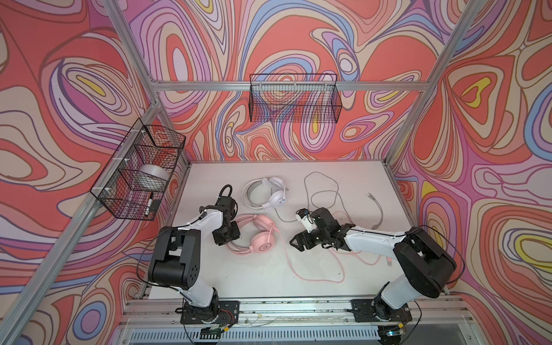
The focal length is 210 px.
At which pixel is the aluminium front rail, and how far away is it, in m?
(322, 313), 0.754 m
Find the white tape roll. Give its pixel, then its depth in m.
(148, 177), 0.711 m
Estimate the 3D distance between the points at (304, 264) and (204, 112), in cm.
84.9
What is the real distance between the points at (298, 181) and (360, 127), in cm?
44.2
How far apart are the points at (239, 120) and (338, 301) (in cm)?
91.7
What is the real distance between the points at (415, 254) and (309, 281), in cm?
45.8
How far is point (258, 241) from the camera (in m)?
0.830
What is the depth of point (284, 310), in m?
0.758
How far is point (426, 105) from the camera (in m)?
0.979
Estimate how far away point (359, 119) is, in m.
1.094
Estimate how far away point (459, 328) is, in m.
0.722
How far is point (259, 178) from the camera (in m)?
1.095
